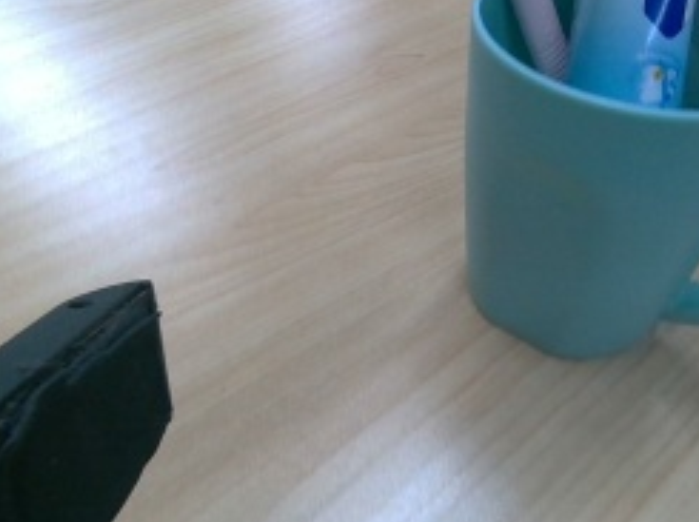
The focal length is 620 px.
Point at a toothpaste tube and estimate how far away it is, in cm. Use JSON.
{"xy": [631, 24], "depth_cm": 15.4}
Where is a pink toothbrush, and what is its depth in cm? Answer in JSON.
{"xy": [549, 47], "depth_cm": 18.2}
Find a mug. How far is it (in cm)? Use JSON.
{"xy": [611, 181], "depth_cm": 14.7}
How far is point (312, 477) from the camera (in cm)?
18.4
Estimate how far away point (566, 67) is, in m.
0.17
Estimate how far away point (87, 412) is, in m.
0.07
